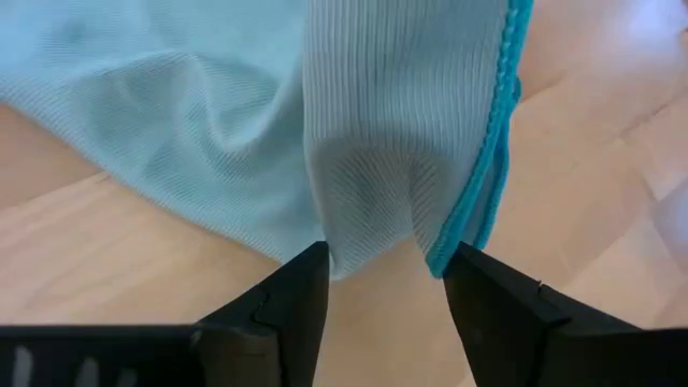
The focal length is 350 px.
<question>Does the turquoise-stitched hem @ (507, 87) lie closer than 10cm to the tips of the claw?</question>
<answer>yep</answer>
